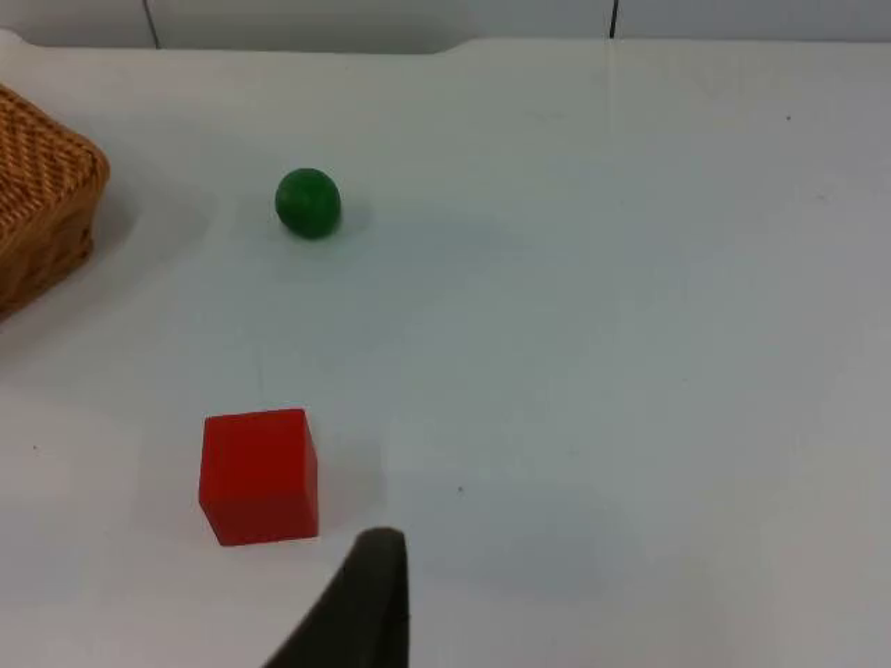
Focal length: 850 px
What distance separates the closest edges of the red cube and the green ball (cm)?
17.5 centimeters

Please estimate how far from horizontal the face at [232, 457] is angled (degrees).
3 degrees

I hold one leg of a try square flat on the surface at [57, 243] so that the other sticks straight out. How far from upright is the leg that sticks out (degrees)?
70 degrees

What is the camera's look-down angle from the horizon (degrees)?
49 degrees

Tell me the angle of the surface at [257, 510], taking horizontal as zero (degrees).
87 degrees

